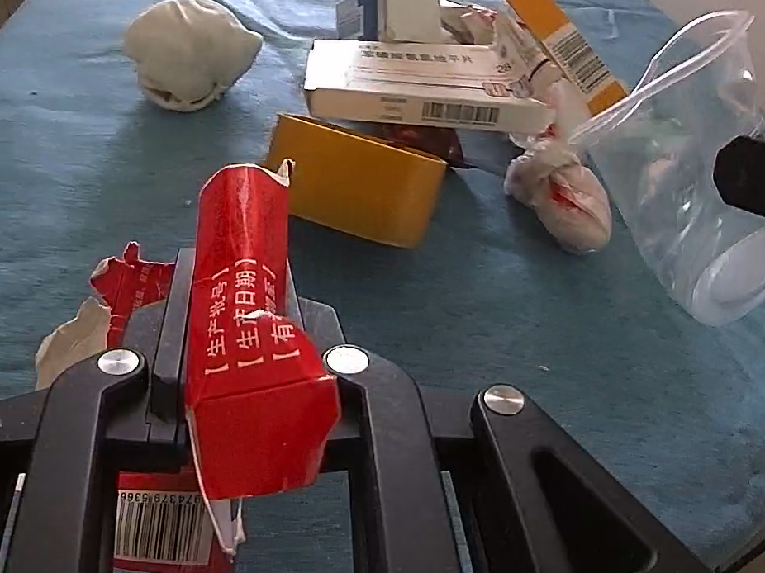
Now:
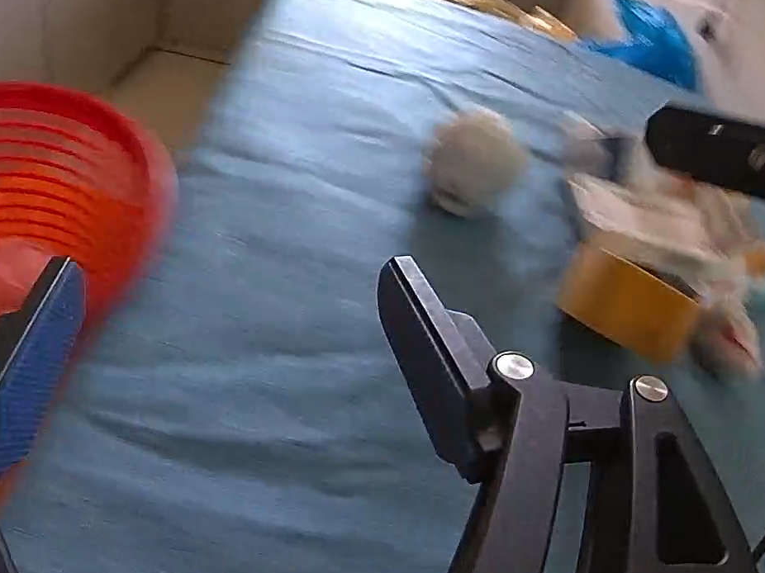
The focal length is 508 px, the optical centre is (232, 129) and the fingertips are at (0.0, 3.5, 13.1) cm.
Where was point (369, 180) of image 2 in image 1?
[96, 97]
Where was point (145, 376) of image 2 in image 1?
out of view
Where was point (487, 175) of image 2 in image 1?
[183, 63]
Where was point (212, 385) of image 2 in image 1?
out of view
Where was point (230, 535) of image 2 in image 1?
out of view
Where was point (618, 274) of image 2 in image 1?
[290, 138]
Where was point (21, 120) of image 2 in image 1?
out of view
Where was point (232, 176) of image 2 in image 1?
out of view
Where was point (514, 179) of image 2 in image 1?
[239, 61]
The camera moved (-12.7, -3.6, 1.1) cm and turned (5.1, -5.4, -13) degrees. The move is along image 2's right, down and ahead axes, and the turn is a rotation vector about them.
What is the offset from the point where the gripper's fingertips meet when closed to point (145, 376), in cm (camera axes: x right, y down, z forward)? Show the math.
Match in image 1: out of view, so can't triangulate
Estimated depth ≈ 16.0 cm
Right of the camera ≈ -3.0 cm
Down from the camera ≈ 8.6 cm
Offset = (right, down, depth) - fingertips = (-3.0, 8.6, 16.0) - (0.0, 3.5, 13.1) = (-3.0, 5.1, 2.9) cm
Would closing now pinch that exact spot? no
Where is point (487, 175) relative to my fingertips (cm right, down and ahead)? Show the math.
Match in image 1: (183, 63)
Lens distortion: too large to triangulate
Estimated depth ≈ 23.9 cm
Right of the camera ≈ 13.2 cm
Down from the camera ≈ 2.4 cm
Offset = (right, down, depth) - fingertips = (13.2, 2.4, 23.9) - (0.0, 3.5, 13.1) = (13.2, -1.1, 10.8) cm
Would closing now pinch that exact spot? no
